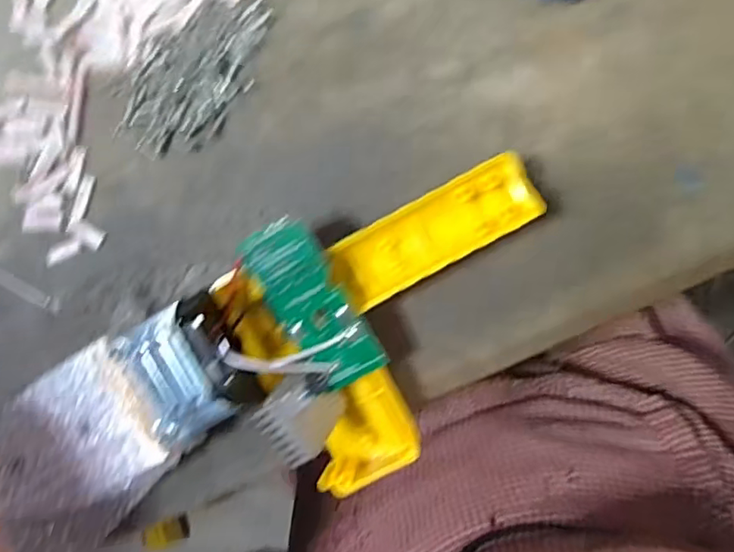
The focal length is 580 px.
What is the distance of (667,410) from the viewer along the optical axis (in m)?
0.419

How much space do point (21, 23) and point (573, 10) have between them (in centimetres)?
28.4

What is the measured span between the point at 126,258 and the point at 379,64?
6.50 inches

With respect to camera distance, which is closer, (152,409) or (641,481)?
(152,409)

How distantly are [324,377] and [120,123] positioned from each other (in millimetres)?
170

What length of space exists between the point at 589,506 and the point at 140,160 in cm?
33.4

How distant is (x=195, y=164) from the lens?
30.2cm

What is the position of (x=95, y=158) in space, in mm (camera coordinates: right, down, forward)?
(-144, -62, 309)

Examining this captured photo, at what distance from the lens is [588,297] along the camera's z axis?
0.280 metres

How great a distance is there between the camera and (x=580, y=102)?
27.6 cm

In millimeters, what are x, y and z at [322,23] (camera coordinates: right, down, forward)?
(-22, -127, 290)

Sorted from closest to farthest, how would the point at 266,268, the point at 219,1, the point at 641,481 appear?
the point at 266,268, the point at 219,1, the point at 641,481

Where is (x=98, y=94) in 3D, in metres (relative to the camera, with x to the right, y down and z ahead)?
(-0.140, -0.095, 0.304)

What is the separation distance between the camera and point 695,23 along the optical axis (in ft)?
0.872

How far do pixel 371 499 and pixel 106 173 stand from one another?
29.0cm

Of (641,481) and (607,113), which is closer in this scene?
(607,113)

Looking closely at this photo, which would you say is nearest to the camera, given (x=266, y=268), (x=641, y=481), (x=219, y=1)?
(x=266, y=268)

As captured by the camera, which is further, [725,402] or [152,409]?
[725,402]

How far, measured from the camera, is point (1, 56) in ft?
1.020

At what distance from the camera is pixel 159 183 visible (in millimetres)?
303

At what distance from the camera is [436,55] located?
0.930 feet

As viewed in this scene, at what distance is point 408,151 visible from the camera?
0.288m

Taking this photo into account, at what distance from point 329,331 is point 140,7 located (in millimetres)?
195
